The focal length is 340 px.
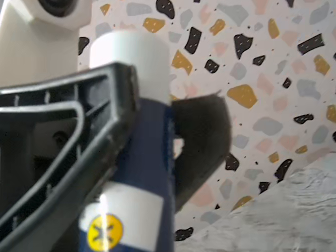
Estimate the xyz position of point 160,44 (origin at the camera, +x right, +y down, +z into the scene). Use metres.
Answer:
(-0.003, -0.019, 0.090)

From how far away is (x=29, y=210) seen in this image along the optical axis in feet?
0.28

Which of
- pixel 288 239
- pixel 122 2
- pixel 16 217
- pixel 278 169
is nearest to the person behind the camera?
pixel 16 217

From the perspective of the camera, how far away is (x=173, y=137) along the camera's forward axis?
8.9 centimetres

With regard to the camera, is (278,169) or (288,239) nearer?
(288,239)

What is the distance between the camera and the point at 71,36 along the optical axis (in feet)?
0.54

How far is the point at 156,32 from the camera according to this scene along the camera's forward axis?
67.3 cm

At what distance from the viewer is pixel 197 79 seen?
70.0 centimetres

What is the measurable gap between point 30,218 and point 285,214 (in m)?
0.57

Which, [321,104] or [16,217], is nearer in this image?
[16,217]

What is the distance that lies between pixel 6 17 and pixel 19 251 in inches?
4.07

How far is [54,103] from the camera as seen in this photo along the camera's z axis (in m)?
0.09

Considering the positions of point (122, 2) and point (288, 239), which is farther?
point (122, 2)

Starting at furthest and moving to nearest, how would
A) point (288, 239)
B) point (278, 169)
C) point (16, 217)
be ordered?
point (278, 169) → point (288, 239) → point (16, 217)

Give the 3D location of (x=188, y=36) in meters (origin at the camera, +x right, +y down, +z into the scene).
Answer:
(0.032, -0.158, 0.687)

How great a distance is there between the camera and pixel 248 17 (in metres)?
0.71

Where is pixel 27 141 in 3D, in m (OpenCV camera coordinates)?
(-0.050, 0.005, 0.114)

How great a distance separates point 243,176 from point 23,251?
693 mm

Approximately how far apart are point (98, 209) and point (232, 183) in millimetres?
688

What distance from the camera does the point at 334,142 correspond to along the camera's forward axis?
786mm

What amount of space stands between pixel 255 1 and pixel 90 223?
0.69 meters

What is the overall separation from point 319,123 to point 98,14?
50.1cm

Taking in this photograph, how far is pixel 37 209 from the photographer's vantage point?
0.285 ft
